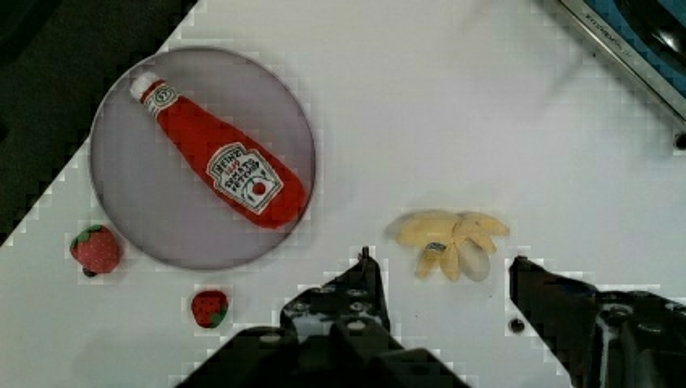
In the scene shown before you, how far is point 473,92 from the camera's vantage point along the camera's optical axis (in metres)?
0.57

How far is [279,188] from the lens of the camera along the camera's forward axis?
0.50m

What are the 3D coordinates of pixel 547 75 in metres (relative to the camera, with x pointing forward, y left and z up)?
(0.573, -0.226, 0.131)

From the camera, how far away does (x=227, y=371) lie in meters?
0.09

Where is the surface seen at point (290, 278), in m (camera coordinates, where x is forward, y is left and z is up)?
(0.573, 0.069, -0.103)

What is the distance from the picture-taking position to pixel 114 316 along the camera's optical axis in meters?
0.57

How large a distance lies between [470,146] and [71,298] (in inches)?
19.19

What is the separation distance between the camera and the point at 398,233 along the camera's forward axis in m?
0.57

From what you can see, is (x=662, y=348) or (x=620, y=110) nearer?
(x=662, y=348)

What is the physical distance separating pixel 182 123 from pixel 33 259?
25.3 cm

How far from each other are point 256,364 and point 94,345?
1.873 ft

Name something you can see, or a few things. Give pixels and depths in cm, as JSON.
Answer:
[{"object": "banana", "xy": [452, 243], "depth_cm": 56.6}]

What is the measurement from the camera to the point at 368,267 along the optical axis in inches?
5.84

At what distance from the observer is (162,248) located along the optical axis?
0.55 metres

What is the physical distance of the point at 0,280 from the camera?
57.0 cm

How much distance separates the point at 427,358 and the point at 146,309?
553mm

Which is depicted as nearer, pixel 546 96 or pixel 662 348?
pixel 662 348

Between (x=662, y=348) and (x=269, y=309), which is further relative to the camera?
(x=269, y=309)
